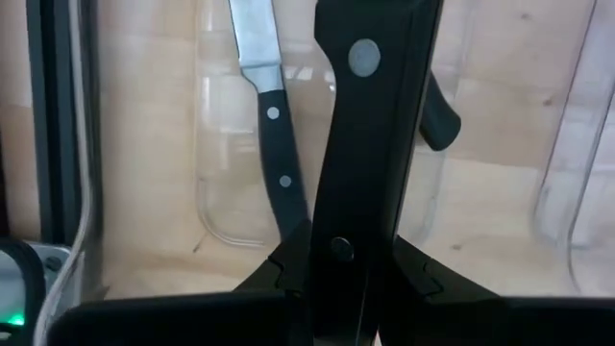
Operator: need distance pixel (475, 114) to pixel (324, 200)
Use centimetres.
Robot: 14.5
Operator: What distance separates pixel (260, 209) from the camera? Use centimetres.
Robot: 18.6
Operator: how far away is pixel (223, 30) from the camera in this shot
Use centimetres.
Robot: 16.1
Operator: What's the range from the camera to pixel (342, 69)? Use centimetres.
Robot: 6.0
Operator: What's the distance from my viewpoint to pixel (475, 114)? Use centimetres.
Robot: 17.4
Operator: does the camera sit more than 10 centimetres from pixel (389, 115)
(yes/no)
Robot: no
